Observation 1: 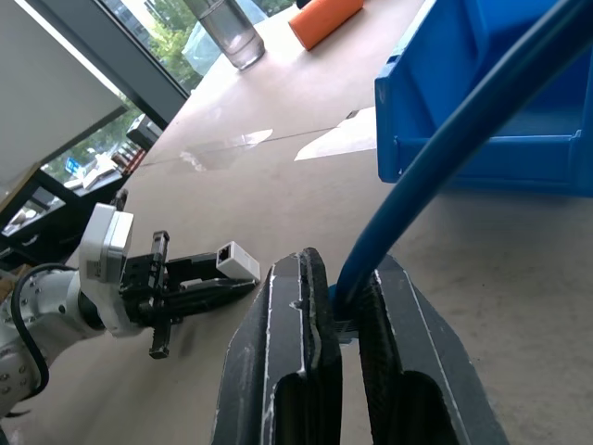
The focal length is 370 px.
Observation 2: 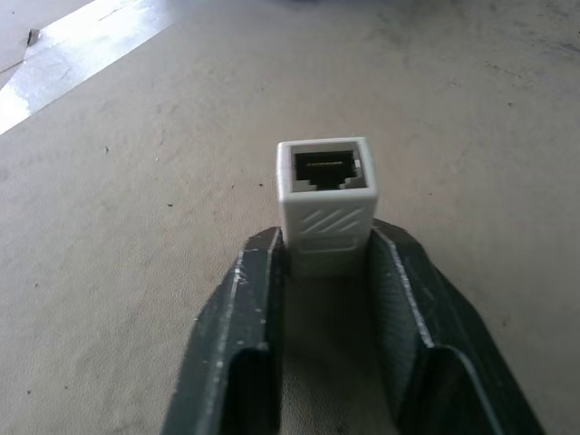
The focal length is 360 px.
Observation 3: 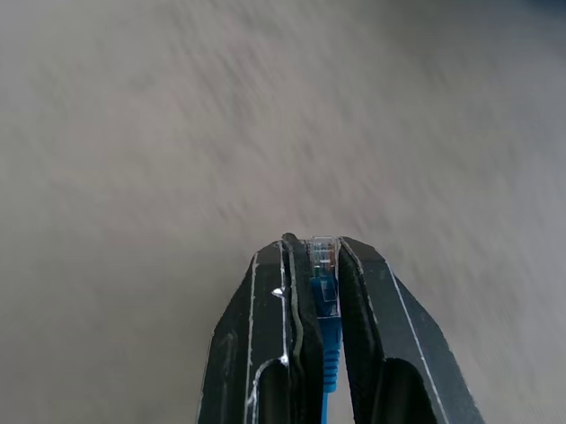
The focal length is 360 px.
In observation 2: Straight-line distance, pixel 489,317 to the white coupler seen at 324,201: 2 inches.
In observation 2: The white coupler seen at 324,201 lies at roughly 3 inches from the camera.
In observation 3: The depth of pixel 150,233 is 5 inches.
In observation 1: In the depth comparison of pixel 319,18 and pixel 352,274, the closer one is pixel 352,274.
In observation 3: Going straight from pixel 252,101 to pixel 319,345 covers 4 inches.
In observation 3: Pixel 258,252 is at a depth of 3 inches.
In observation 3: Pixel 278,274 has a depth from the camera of 3 inches.
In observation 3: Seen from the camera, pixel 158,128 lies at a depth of 5 inches.
